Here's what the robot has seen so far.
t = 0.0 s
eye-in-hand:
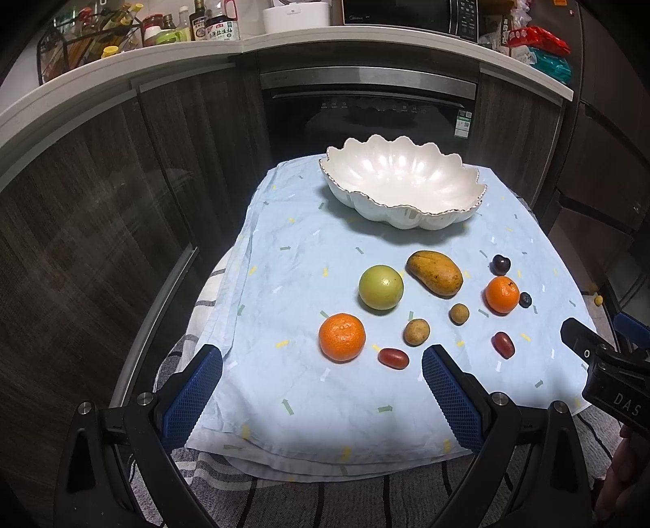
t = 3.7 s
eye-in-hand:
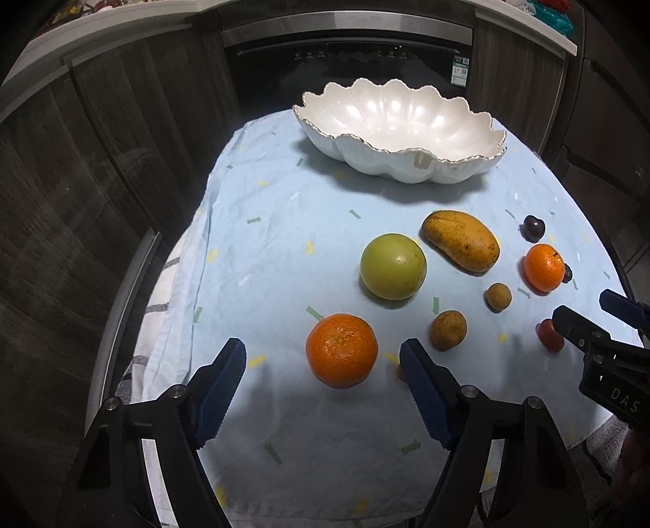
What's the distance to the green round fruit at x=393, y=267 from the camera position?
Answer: 15.8 centimeters
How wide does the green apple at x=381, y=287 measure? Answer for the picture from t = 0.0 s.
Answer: 4.7 centimeters
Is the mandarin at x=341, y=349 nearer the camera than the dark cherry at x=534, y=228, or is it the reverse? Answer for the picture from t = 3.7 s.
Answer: The mandarin
